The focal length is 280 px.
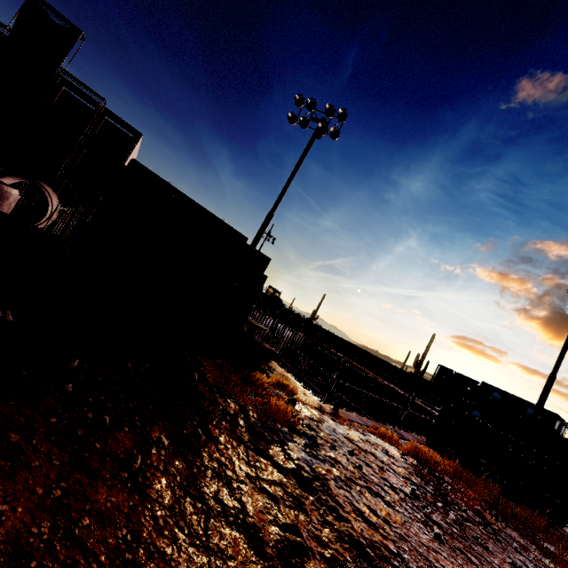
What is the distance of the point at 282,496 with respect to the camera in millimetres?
3203

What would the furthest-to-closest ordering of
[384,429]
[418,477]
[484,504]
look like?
[384,429] > [484,504] > [418,477]

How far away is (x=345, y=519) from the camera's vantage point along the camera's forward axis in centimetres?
337

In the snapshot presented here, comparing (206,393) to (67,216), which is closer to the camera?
(206,393)

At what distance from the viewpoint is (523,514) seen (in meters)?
6.99

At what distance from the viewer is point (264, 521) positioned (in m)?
2.69

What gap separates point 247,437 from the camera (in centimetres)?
402

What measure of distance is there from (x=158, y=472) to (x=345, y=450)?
4103mm

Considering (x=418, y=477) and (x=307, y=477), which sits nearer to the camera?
(x=307, y=477)

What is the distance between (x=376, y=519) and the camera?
367cm

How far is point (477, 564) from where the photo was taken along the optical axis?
3.95m

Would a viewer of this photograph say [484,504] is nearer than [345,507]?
No

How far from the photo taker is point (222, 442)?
3.56 meters

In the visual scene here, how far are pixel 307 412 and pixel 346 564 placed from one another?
3.62 metres

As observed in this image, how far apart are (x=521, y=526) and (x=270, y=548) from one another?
7.88 metres

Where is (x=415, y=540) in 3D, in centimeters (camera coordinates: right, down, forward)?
(169, 328, 364)

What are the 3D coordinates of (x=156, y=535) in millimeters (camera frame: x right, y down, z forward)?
(-871, 1722, 1943)

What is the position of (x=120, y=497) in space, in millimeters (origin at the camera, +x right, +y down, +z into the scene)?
(-1189, 1550, 2062)

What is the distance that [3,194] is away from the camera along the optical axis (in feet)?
22.2

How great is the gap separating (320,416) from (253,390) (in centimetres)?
198

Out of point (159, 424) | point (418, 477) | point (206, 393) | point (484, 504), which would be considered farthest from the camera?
point (484, 504)

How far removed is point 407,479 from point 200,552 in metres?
5.23

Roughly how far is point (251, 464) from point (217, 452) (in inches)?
18.3
